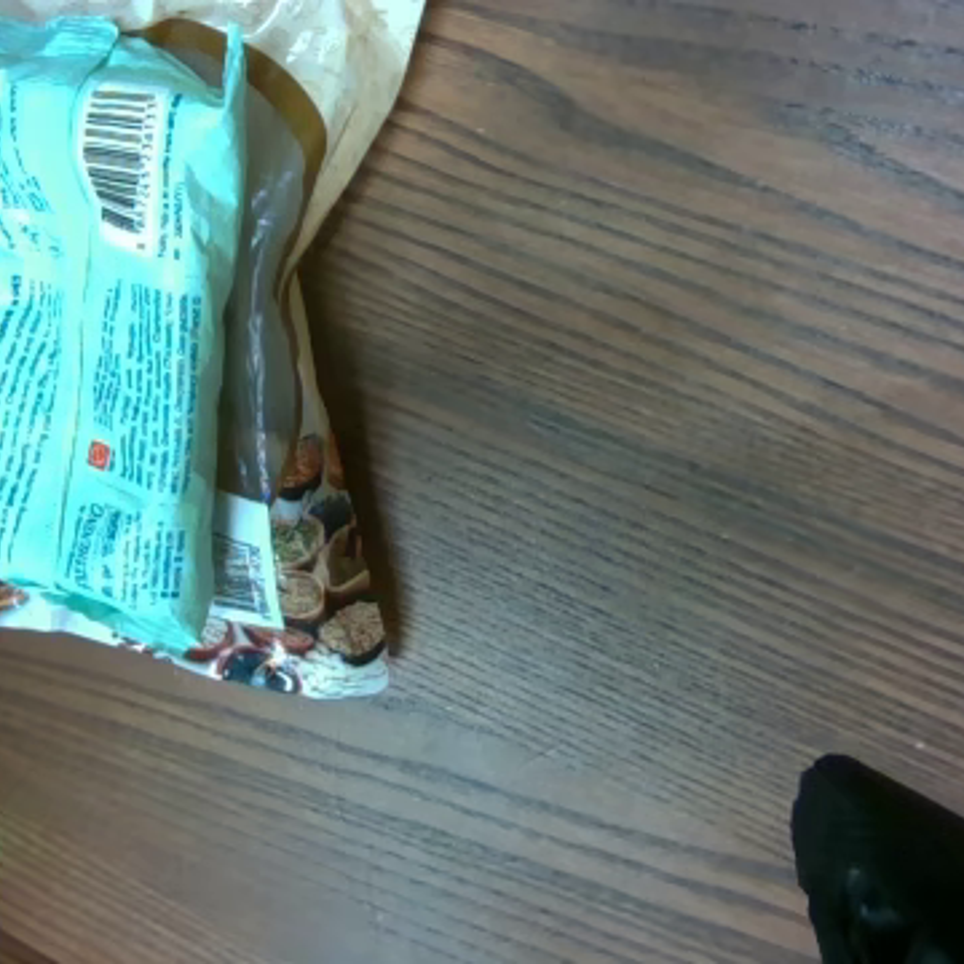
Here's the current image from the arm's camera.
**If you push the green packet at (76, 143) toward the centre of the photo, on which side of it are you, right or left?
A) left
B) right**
A

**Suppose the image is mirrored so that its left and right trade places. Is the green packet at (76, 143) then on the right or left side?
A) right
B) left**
A

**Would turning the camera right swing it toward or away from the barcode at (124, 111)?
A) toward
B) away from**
B

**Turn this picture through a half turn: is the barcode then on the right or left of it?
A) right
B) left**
A

